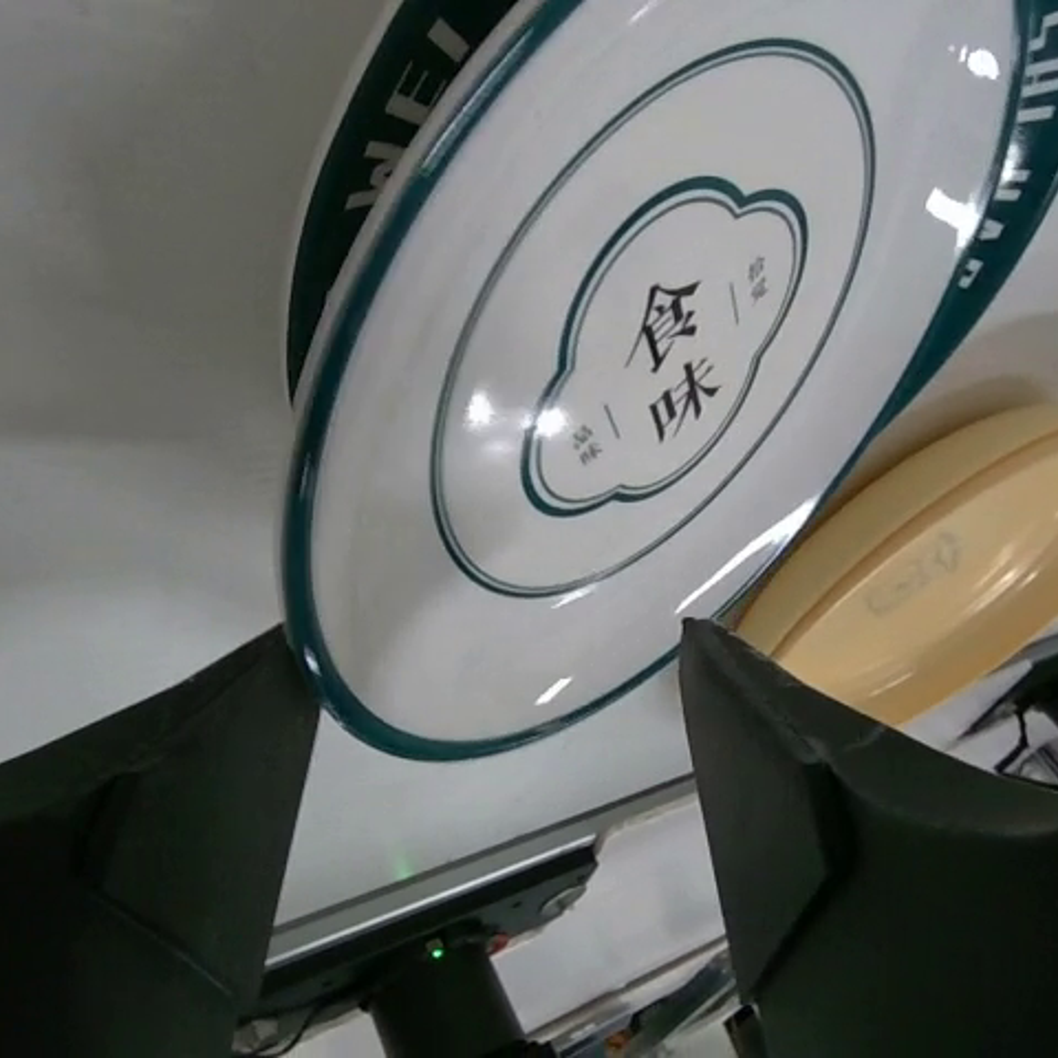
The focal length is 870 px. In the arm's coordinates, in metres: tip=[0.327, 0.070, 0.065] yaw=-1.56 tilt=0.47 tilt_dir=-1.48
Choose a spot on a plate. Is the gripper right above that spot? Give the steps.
Plate: at (673, 247)
Where the gripper would land: (470, 590)
Gap right in the image: about 0.048 m
Gap up in the image: about 0.046 m
Image right, in the arm's axes = (cos(yaw), sin(yaw)) = (cos(-1.56), sin(-1.56)) = (0.011, -1.000)
Image up, in the arm's axes = (-sin(yaw), cos(yaw)) = (1.000, 0.011)
Move = gap right * image right + gap up * image up = 0.048 * (0.011, -1.000) + 0.046 * (1.000, 0.011) = (0.047, -0.047) m
New position = tip + move = (0.327, 0.070) + (0.047, -0.047) = (0.374, 0.023) m
Distance to move = sqrt(0.047^2 + (-0.047)^2) = 0.066 m
Lined up (within 0.02 m)? 0.066 >= 0.02, so no
